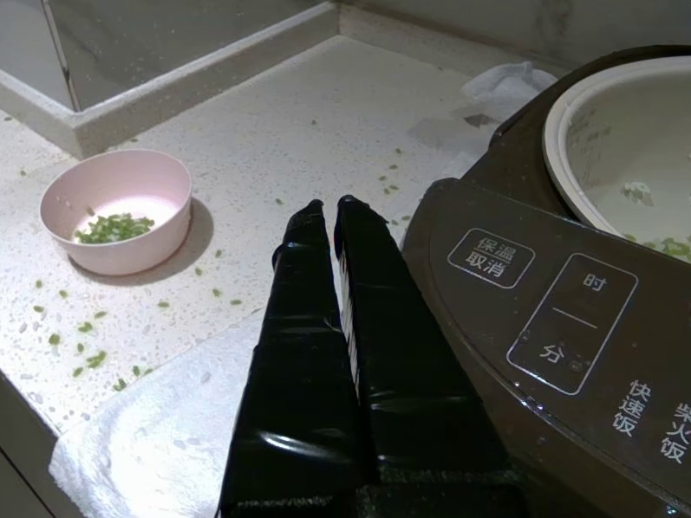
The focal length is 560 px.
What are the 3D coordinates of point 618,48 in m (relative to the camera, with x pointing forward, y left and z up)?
(0.585, -0.275, 0.215)

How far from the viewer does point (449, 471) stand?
2.76 inches

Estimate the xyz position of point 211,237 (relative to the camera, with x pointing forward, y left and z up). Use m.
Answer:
(0.452, 0.114, 0.017)

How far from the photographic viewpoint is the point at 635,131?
350mm

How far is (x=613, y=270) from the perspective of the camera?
16.8cm

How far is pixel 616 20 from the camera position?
57.3 cm

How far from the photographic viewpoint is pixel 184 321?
15.27 inches

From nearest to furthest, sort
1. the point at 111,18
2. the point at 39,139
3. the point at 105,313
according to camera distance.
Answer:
the point at 105,313 < the point at 111,18 < the point at 39,139

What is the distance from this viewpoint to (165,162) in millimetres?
455

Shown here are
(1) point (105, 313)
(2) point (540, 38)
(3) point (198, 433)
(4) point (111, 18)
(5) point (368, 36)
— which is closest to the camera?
(3) point (198, 433)

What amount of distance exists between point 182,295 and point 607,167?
299mm

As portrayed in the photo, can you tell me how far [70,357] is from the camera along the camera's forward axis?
0.36 meters

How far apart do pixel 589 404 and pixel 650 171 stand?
282 millimetres

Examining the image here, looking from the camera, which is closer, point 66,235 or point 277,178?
point 66,235

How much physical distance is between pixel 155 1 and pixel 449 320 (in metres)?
0.50

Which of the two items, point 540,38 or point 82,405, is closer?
point 82,405

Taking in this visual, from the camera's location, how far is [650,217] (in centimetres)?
37.9

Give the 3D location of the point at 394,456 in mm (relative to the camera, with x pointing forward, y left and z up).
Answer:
(72, -6, -25)

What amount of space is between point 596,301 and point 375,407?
4.16 inches

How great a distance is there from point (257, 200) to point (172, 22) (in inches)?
8.73

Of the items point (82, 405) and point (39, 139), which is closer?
point (82, 405)

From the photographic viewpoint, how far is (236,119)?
585mm

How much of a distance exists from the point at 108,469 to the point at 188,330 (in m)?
0.11
